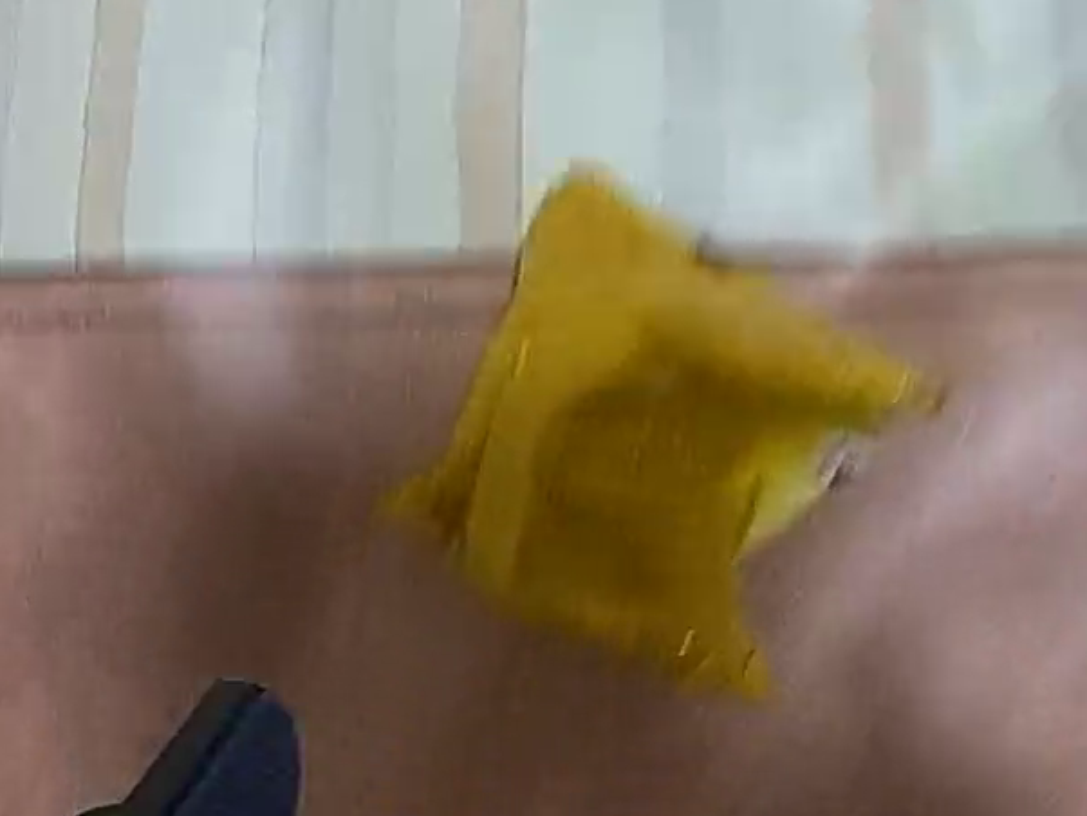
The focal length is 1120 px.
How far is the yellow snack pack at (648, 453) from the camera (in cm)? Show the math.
True size ≈ 7.3 cm
Endpoints: (544, 629), (755, 273)
Size in the image = √((755 − 544)² + (629 − 273)²) = 414 px
Depth = focal length × true size ÷ size in the image = 1120 × 7.3 ÷ 414 = 19.7 cm
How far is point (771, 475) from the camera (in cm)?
19.2
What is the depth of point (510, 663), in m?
0.198
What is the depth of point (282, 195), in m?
0.206
